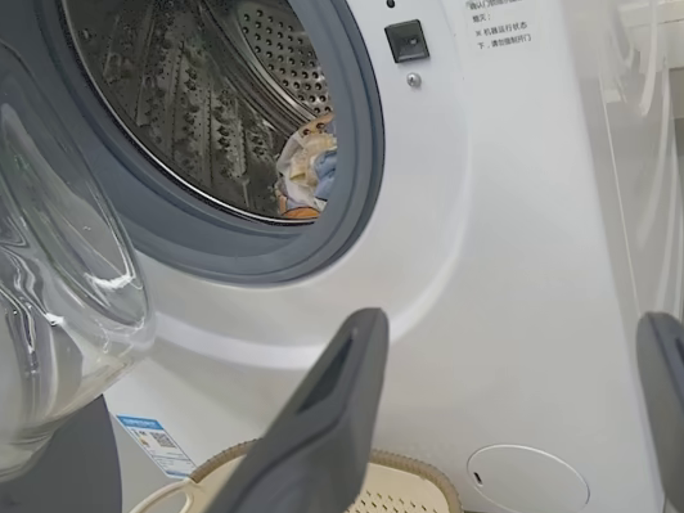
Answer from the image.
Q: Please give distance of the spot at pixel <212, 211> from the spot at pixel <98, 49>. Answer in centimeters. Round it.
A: Roughly 17 cm in a straight line.
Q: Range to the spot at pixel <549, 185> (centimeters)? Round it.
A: Approximately 33 cm.
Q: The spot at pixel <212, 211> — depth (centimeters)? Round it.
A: Maybe 59 cm.
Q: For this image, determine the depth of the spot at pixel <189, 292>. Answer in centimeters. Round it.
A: I'd say 58 cm.
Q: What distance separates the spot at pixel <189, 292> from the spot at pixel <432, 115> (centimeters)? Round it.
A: approx 30 cm
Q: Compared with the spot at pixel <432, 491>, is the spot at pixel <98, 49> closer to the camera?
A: No
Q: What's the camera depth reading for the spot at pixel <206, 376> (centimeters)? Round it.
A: Depth: 61 cm.
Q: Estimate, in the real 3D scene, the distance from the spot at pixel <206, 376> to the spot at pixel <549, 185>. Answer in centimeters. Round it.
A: Approximately 39 cm.
